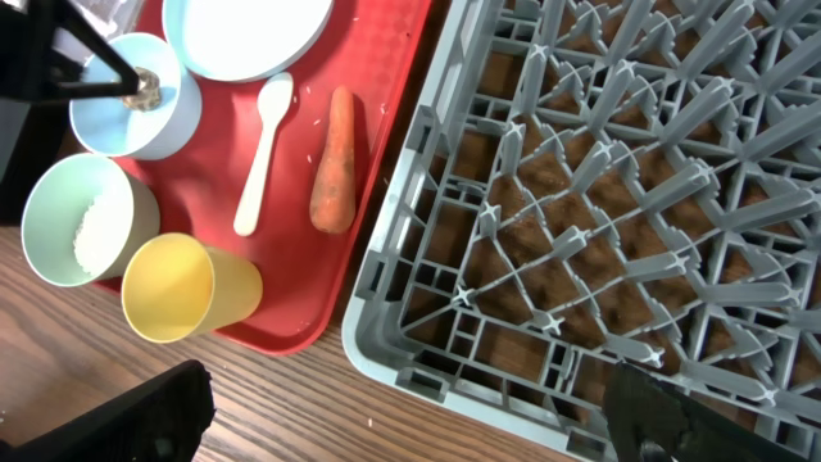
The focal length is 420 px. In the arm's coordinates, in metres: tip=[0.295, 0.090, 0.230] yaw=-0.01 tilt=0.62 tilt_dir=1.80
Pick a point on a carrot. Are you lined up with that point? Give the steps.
Carrot: pixel (335, 188)
Spot straight below the gripper: (457, 328)
Gap right in the image ≈ -0.095 m
Gap up in the image ≈ 0.108 m
Image right, in the arm's axes = (cos(yaw), sin(yaw)) = (cos(-0.01), sin(-0.01)) = (1.000, -0.010)
Image up, in the arm's axes = (-sin(yaw), cos(yaw)) = (0.010, 1.000)
Move = gap right · image right + gap up · image up = -0.095 · (1.000, -0.010) + 0.108 · (0.010, 1.000) = (-0.094, 0.109) m
Goal = tip + move = (0.295, 0.090) + (-0.094, 0.109) = (0.201, 0.199) m
Distance to move = √((-0.094)² + 0.109²) = 0.144 m
Lined up (within 0.02 m)? 0.144 ≥ 0.02, so no
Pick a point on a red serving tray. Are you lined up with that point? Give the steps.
Red serving tray: pixel (357, 58)
Spot straight below the gripper: (457, 328)
Gap right in the image ≈ -0.089 m
Gap up in the image ≈ 0.239 m
Image right, in the arm's axes = (cos(yaw), sin(yaw)) = (cos(-0.01), sin(-0.01)) = (1.000, -0.010)
Image up, in the arm's axes = (-sin(yaw), cos(yaw)) = (0.010, 1.000)
Move = gap right · image right + gap up · image up = -0.089 · (1.000, -0.010) + 0.239 · (0.010, 1.000) = (-0.087, 0.240) m
Goal = tip + move = (0.295, 0.090) + (-0.087, 0.240) = (0.208, 0.330) m
Distance to move = √((-0.087)² + 0.240²) = 0.255 m
Lined up (within 0.02 m)? 0.255 ≥ 0.02, so no
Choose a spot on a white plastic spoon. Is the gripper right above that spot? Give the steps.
White plastic spoon: pixel (277, 89)
Spot straight below the gripper: (457, 328)
Gap right in the image ≈ -0.164 m
Gap up in the image ≈ 0.212 m
Image right, in the arm's axes = (cos(yaw), sin(yaw)) = (cos(-0.01), sin(-0.01)) = (1.000, -0.010)
Image up, in the arm's axes = (-sin(yaw), cos(yaw)) = (0.010, 1.000)
Move = gap right · image right + gap up · image up = -0.164 · (1.000, -0.010) + 0.212 · (0.010, 1.000) = (-0.162, 0.214) m
Goal = tip + move = (0.295, 0.090) + (-0.162, 0.214) = (0.133, 0.304) m
Distance to move = √((-0.162)² + 0.214²) = 0.268 m
Lined up (within 0.02 m)? 0.268 ≥ 0.02, so no
